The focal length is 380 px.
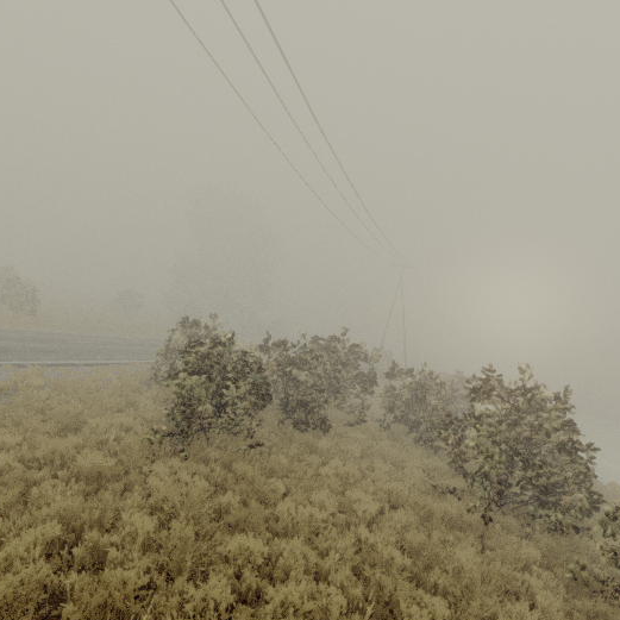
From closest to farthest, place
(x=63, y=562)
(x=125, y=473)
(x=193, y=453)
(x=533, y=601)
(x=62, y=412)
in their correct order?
1. (x=63, y=562)
2. (x=533, y=601)
3. (x=125, y=473)
4. (x=193, y=453)
5. (x=62, y=412)

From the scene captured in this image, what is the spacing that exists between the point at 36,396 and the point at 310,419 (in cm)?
770

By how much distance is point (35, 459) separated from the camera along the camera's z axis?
284 inches

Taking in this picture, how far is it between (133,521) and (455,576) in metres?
5.25

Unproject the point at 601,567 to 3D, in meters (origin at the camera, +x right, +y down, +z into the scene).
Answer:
(5.97, 5.26, 7.17)

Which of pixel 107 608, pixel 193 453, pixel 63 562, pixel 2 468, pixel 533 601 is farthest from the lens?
pixel 193 453

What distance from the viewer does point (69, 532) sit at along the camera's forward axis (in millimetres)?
5463

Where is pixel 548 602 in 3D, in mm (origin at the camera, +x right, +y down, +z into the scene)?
(3837, 4722, 5659)

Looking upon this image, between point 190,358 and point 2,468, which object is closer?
point 2,468

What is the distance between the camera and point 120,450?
8538 mm

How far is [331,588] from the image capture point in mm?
4848

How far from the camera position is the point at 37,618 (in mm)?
4215

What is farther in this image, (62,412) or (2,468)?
(62,412)

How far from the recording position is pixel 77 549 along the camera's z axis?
16.6ft

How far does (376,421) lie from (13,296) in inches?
949

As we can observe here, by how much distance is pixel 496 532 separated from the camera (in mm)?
7901

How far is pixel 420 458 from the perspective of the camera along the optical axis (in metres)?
12.0

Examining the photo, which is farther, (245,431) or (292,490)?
(245,431)

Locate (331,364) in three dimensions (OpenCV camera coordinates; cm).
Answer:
(77, 193, 1306)
